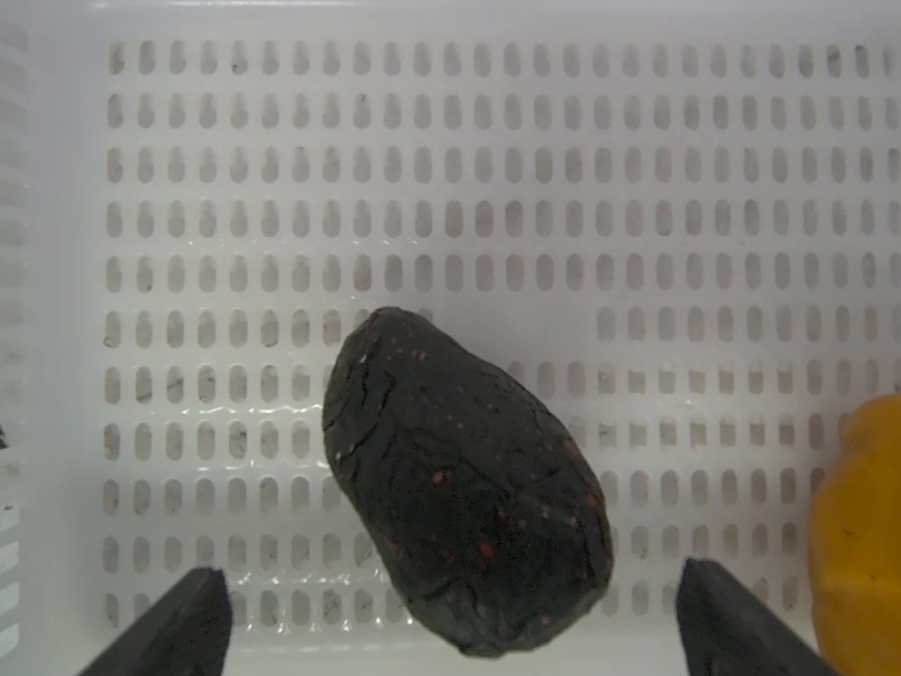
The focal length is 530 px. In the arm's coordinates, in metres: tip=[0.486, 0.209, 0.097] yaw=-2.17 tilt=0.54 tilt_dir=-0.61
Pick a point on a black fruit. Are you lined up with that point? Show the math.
Black fruit: pixel (460, 469)
Spot straight below the gripper: (442, 554)
Gap right in the picture ≈ 0.004 m
Gap up in the picture ≈ 0.016 m
Picture right, in the arm's axes = (cos(yaw), sin(yaw)) = (cos(-2.17), sin(-2.17)) = (-0.564, -0.826)
Picture up, in the arm's axes = (-sin(yaw), cos(yaw)) = (0.826, -0.564)
Move = gap right × picture right + gap up × picture up = 0.004 × (-0.564, -0.826) + 0.016 × (0.826, -0.564) = (0.011, -0.012) m
Goal = tip + move = (0.486, 0.209) + (0.011, -0.012) = (0.497, 0.197) m
Length of the move = √(0.011² + (-0.012)²) = 0.016 m
Lined up (within 0.02 m)? 0.016 < 0.02, so yes
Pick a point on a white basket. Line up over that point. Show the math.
White basket: pixel (753, 119)
Spot straight below the gripper: (442, 554)
Gap right in the picture ≈ 0.103 m
Gap up in the picture ≈ 0.109 m
Picture right, in the arm's axes = (cos(yaw), sin(yaw)) = (cos(-2.17), sin(-2.17)) = (-0.564, -0.826)
Picture up, in the arm's axes = (-sin(yaw), cos(yaw)) = (0.826, -0.564)
Move = gap right × picture right + gap up × picture up = 0.103 × (-0.564, -0.826) + 0.109 × (0.826, -0.564) = (0.032, -0.147) m
Goal = tip + move = (0.486, 0.209) + (0.032, -0.147) = (0.518, 0.062) m
Length of the move = √(0.032² + (-0.147)²) = 0.150 m
Lined up before the move (within 0.02 m)? 0.150 ≥ 0.02, so no
